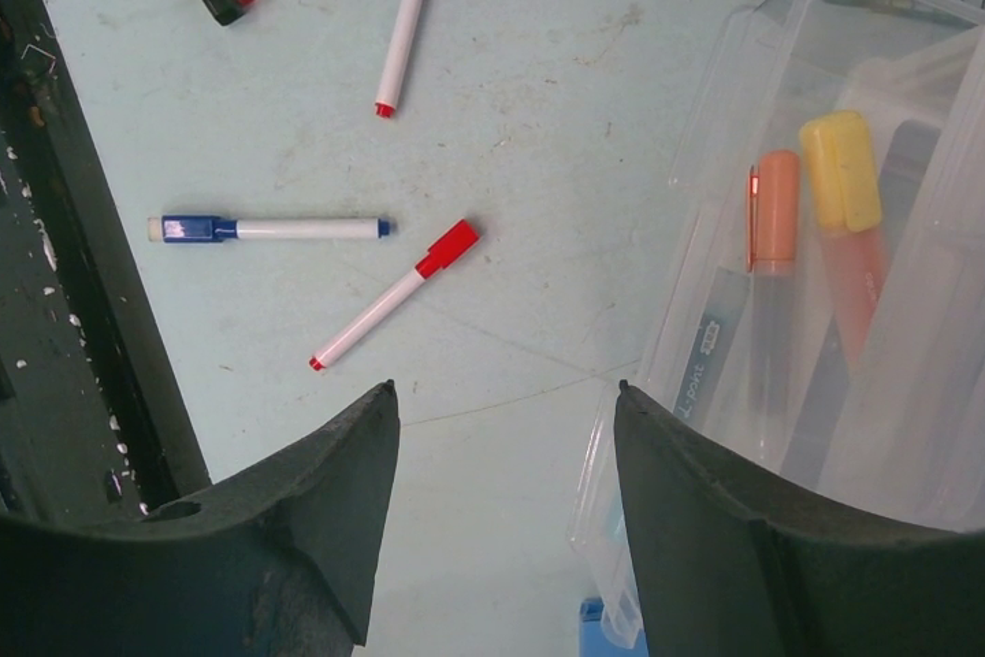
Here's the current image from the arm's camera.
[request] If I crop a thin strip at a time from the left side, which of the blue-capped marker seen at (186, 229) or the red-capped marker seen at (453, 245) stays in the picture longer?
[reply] the red-capped marker
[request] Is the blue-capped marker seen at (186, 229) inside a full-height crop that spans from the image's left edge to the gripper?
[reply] yes
